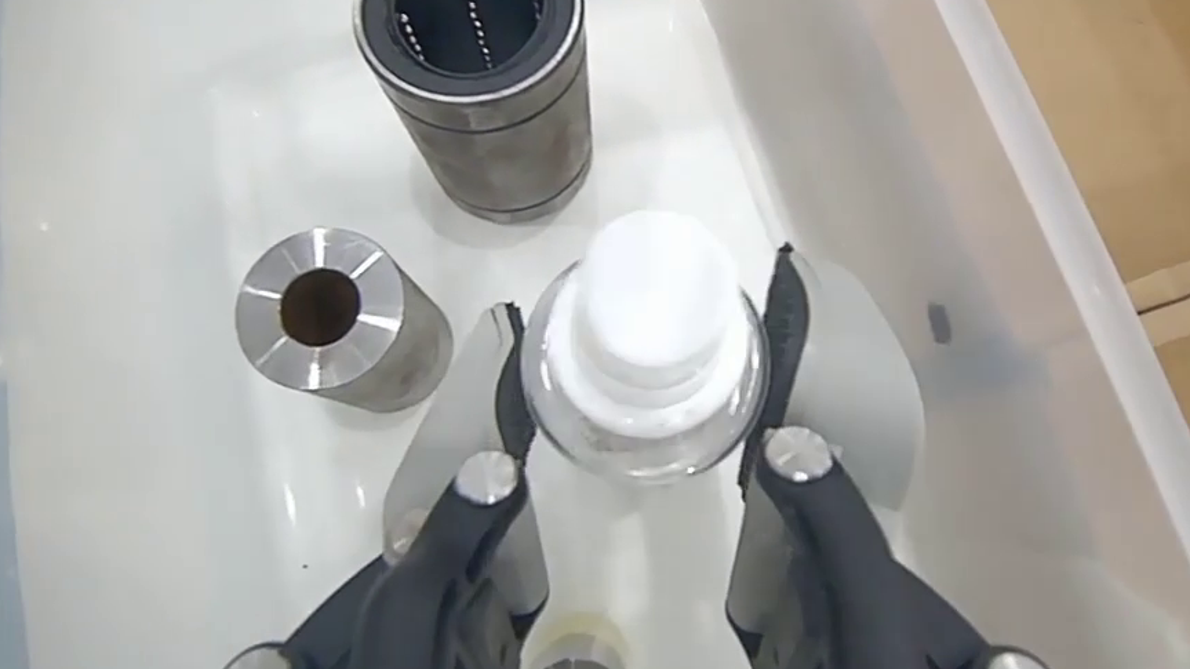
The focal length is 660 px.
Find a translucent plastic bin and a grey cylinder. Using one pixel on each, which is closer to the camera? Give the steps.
Translucent plastic bin: at (117, 109), depth ≈ 18.9 cm
Grey cylinder: at (333, 317), depth ≈ 15.7 cm
Comparison: 15.7 < 18.9
Answer: grey cylinder
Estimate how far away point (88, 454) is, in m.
0.149
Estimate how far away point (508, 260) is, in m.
0.205
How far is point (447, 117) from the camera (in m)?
0.148
